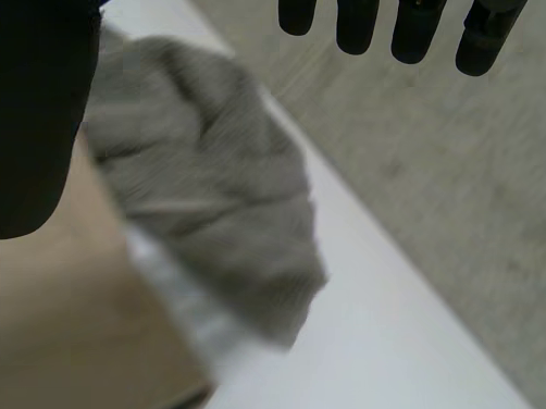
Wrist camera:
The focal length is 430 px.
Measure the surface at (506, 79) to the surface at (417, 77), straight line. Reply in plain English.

The surface at (506, 79) and the surface at (417, 77) are 11.0 cm apart.

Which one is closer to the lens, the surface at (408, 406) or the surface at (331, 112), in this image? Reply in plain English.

Comparing how far the surface at (408, 406) and the surface at (331, 112) are from the camera, the nearer is the surface at (408, 406).

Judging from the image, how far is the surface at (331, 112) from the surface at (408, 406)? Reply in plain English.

The actual distance between the surface at (331, 112) and the surface at (408, 406) is close to 42.2 cm.

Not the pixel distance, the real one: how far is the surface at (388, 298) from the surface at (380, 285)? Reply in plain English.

The segment joining the surface at (388, 298) and the surface at (380, 285) has a length of 1.8 cm.

